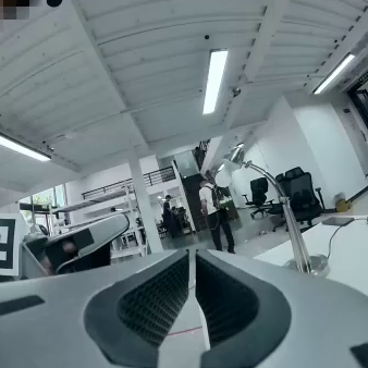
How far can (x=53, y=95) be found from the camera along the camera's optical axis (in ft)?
5.498

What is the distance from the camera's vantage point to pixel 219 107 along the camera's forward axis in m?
3.198

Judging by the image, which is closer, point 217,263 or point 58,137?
point 217,263

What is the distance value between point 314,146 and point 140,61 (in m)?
3.709

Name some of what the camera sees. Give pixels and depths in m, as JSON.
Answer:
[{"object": "lamp", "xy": [288, 216], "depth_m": 0.453}]

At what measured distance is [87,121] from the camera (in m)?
2.407

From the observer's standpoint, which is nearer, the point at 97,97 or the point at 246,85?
the point at 97,97

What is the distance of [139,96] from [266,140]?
3.684 meters

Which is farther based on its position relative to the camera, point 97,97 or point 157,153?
point 157,153

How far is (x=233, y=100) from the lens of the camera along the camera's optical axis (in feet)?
9.839

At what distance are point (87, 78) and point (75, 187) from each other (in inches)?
136.41

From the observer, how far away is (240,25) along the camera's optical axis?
1436mm

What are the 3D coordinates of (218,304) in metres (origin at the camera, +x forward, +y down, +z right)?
(0.085, 0.071, 0.019)

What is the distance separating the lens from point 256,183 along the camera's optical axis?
15.308ft

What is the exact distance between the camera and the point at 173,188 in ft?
14.948

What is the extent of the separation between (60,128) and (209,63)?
2.533 meters

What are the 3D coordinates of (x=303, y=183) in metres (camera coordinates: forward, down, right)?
(2.518, 0.030, 2.097)

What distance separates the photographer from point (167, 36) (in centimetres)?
144.6
